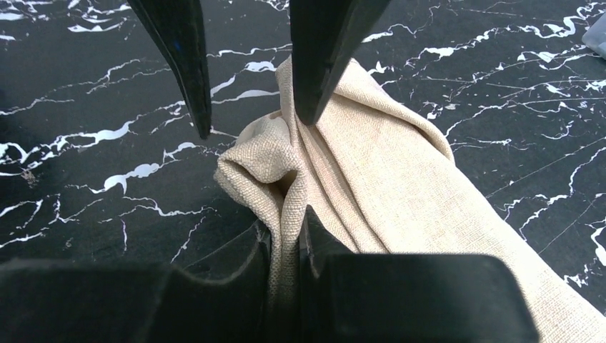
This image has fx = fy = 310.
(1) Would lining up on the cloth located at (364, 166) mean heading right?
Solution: Yes.
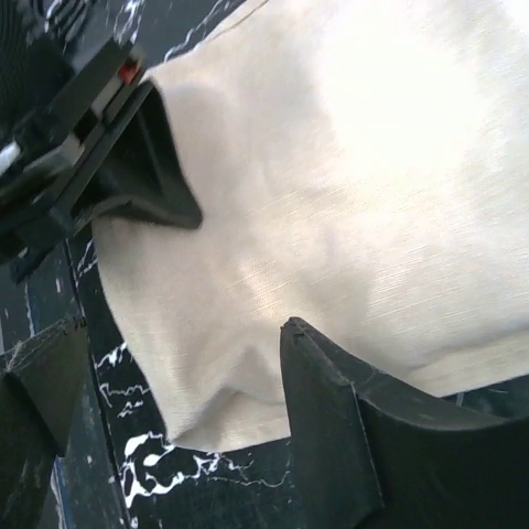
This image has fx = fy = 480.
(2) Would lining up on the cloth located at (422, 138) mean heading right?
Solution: Yes.
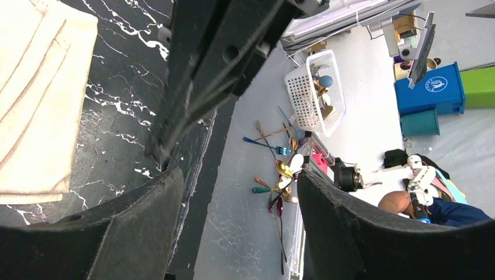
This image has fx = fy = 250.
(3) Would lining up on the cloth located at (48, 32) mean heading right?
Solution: No.
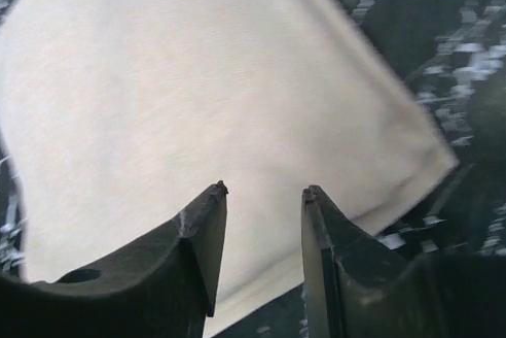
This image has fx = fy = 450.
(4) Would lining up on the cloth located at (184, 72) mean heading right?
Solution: No.
